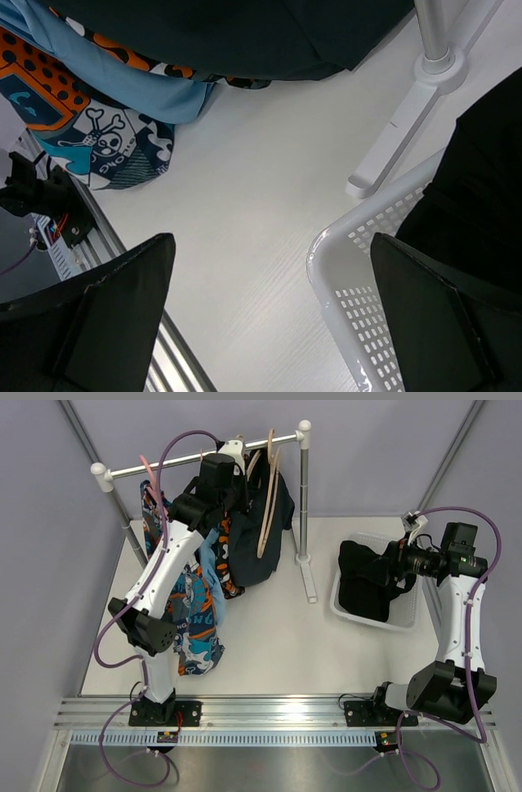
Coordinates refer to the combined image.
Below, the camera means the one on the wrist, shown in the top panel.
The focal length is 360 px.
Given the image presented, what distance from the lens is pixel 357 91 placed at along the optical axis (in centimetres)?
47.8

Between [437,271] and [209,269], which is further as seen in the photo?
[209,269]

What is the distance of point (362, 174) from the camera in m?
0.42

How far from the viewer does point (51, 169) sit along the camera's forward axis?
0.75m

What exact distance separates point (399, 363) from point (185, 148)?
1.752 ft

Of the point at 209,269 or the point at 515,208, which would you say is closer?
the point at 515,208

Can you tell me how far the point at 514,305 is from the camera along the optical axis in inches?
2.81

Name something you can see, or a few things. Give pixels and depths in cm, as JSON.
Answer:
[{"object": "white basket", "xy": [345, 273], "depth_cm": 34.4}]

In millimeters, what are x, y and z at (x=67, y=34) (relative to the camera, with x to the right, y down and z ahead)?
(-215, -180, 402)

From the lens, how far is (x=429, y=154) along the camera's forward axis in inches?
15.94

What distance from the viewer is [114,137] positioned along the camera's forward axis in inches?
20.59

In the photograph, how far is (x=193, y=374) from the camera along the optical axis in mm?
469

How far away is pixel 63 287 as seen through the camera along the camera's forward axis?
0.09 meters

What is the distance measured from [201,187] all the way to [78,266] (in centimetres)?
27.6

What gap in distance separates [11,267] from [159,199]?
1.278 feet

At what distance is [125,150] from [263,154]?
0.687 feet

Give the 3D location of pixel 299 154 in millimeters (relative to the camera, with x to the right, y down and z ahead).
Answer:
(53, -57, 492)

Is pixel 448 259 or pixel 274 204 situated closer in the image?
pixel 448 259
